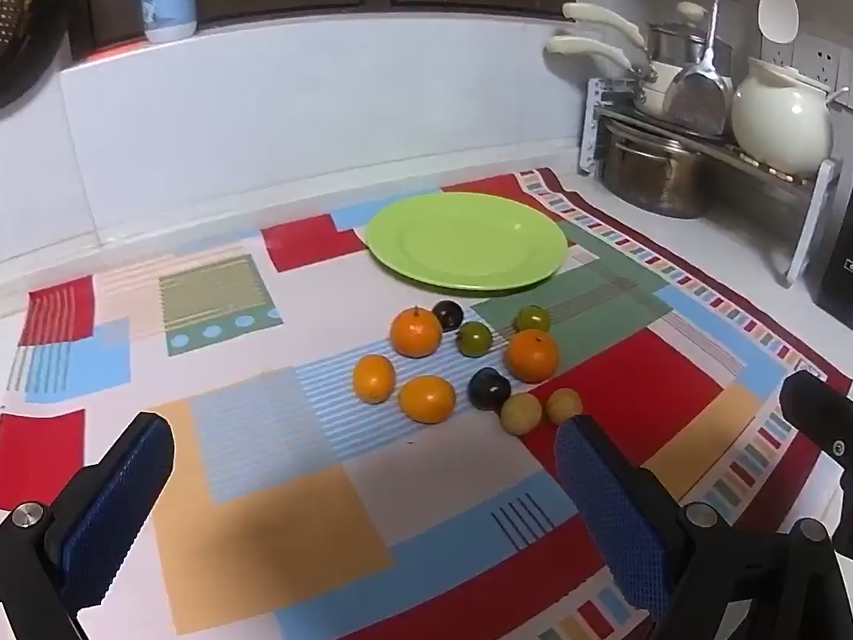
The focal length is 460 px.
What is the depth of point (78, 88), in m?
0.377
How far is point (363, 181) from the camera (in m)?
0.562
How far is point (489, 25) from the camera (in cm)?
52.8
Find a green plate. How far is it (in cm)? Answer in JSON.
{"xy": [464, 241], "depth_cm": 50.6}
